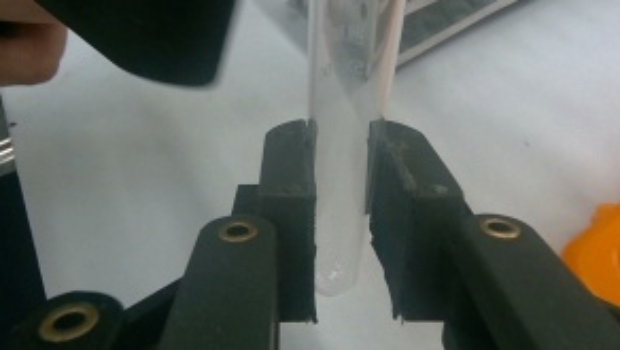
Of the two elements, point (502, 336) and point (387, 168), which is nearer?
point (502, 336)

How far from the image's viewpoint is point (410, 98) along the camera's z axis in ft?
0.775

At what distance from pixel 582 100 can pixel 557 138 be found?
0.103 feet

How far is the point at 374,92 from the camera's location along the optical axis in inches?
2.97

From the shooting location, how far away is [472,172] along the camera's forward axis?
0.205 metres

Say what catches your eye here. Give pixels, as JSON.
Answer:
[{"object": "empty glass tube", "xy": [357, 71]}]

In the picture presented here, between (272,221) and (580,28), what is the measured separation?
259 millimetres

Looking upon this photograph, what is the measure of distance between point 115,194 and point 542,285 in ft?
0.640

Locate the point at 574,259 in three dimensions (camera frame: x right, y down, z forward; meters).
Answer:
(0.071, 0.023, 0.124)

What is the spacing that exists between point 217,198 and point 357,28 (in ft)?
0.499

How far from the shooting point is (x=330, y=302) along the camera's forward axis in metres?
0.173

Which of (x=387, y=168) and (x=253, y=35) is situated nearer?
(x=387, y=168)

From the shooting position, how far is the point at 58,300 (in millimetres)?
61

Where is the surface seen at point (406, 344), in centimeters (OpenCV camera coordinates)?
(3.4, 5.9, 16.2)

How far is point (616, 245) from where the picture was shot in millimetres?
125

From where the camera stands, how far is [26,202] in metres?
0.215

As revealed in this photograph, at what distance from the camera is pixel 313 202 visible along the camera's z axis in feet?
0.252

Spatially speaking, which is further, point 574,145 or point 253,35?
point 253,35
